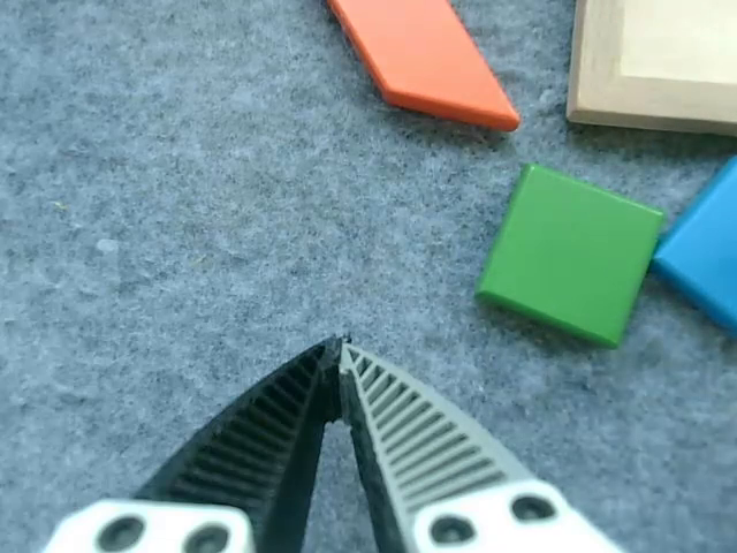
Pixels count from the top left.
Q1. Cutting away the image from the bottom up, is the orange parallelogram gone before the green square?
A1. no

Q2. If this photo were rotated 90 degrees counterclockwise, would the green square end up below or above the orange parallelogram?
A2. above

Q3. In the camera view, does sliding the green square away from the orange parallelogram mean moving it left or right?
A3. right

